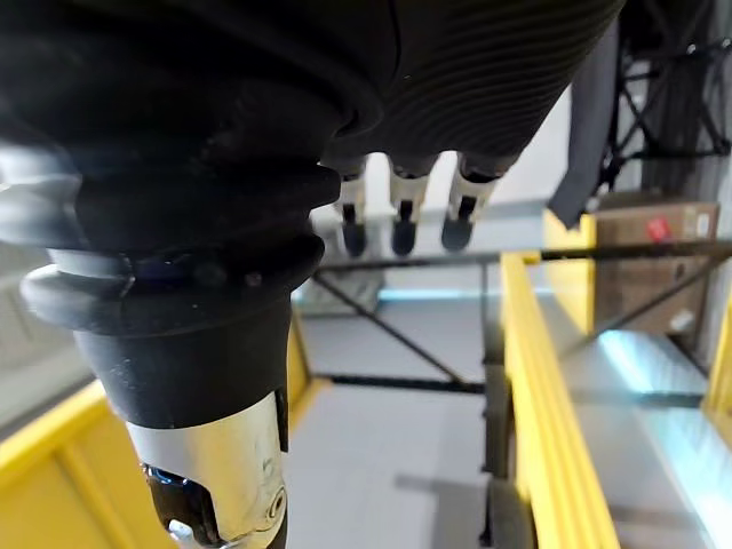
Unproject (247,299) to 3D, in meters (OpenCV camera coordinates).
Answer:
(-0.020, 0.002, 0.064)

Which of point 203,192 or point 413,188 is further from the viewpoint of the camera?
point 413,188

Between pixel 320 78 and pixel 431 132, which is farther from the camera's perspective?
pixel 431 132

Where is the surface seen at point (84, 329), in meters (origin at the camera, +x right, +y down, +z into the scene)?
(-0.048, 0.007, 0.061)

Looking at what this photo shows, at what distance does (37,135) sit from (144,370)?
4.5cm

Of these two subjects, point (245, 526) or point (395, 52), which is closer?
point (395, 52)

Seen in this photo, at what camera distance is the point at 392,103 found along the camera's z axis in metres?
0.078

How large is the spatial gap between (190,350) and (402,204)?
120 mm

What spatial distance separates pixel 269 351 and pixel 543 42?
8.4 cm

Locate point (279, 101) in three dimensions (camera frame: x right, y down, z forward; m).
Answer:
(-0.012, -0.029, 0.053)

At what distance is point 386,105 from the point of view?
7.7 centimetres

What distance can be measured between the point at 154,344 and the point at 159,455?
3.2 centimetres

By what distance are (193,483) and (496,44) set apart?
114 millimetres

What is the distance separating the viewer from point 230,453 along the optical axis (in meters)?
0.084

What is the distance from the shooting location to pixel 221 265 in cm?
6.3

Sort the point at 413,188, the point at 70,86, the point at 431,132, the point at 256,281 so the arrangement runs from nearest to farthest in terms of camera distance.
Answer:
the point at 70,86 < the point at 256,281 < the point at 431,132 < the point at 413,188

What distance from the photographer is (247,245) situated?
0.213 ft

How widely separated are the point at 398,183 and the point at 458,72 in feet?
0.247

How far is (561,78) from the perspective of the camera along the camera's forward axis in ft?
0.251

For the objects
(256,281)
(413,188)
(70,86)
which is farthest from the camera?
(413,188)

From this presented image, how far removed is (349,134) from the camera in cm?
7.8

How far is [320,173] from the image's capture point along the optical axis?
0.071 meters

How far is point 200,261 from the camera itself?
0.061 metres
